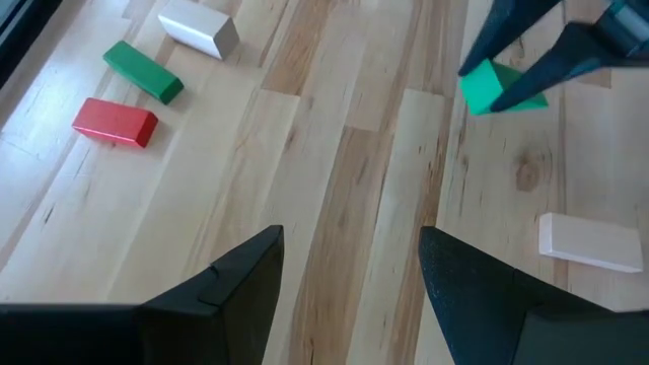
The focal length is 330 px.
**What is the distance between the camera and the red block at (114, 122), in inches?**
The camera is 11 in from the red block at (114, 122).

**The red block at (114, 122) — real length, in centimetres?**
I'd say 6 cm.

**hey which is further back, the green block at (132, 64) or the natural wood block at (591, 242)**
The more distant is the green block.

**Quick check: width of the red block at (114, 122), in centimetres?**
Something like 3 cm.

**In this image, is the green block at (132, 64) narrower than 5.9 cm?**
Yep

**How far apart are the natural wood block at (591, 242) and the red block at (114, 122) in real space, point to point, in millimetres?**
My estimate is 381 mm.

